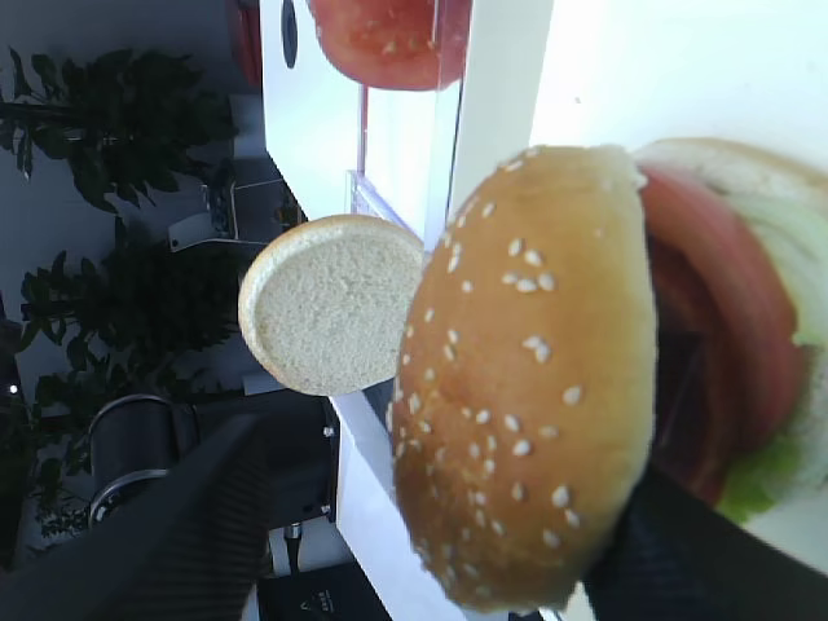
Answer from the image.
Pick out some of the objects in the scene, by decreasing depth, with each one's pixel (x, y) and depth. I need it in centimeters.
1. green leafy plant: [58, 520]; 369.6 cm
2. green leafy plant: [150, 303]; 350.5 cm
3. green leafy plant: [123, 122]; 304.7 cm
4. bottom burger bun: [324, 308]; 27.9 cm
5. red tomato: [387, 44]; 22.0 cm
6. green lettuce leaf: [749, 490]; 12.4 cm
7. red tomato slice: [682, 212]; 11.7 cm
8. bottom burger bun: [783, 202]; 11.2 cm

